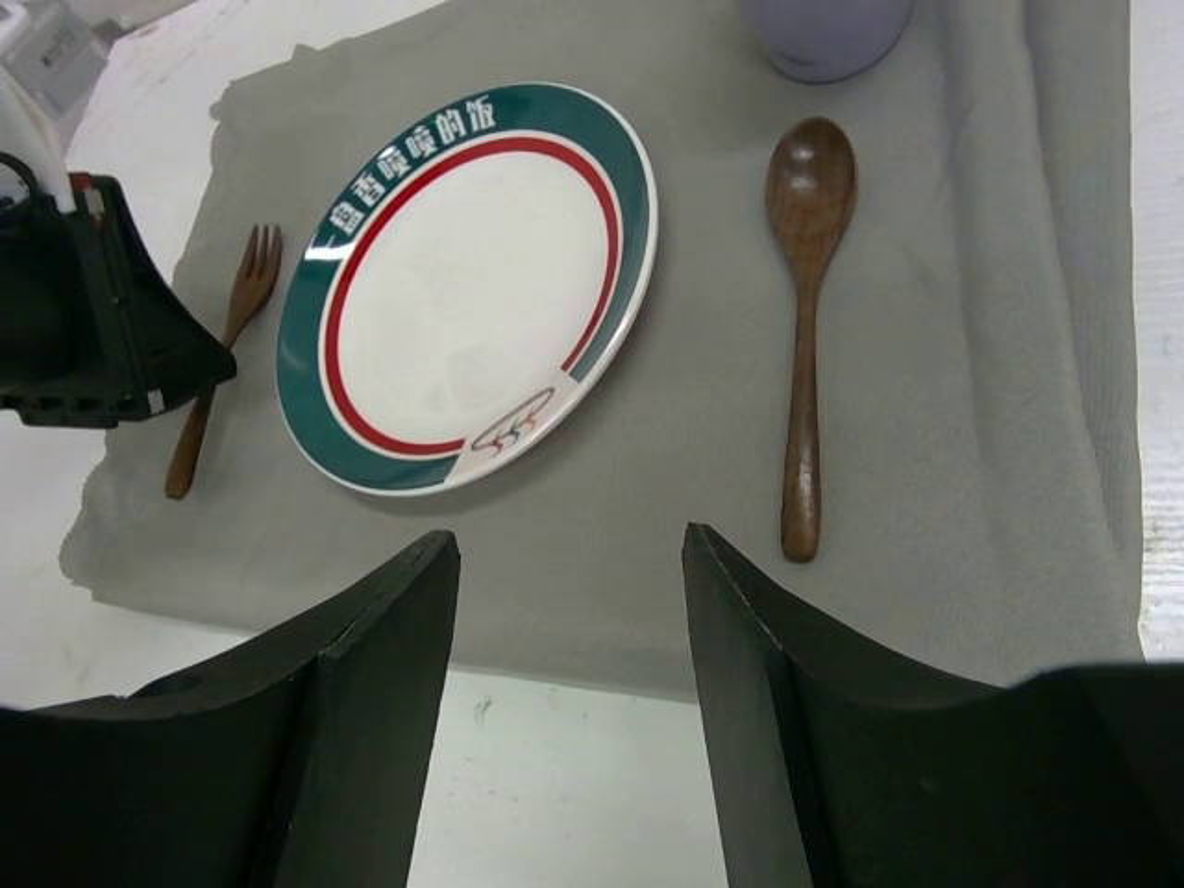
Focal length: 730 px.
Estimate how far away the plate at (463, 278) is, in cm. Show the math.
Real span ≈ 19.4 cm
Edges: (304, 451), (628, 127)
Span in pixels = √((628 - 304)² + (451 - 127)²) = 458 px
Distance = focal length × real span / span in pixels = 730 × 19.4 / 458 = 30.9 cm
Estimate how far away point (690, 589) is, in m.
0.135
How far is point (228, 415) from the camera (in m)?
0.388
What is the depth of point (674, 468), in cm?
26.3
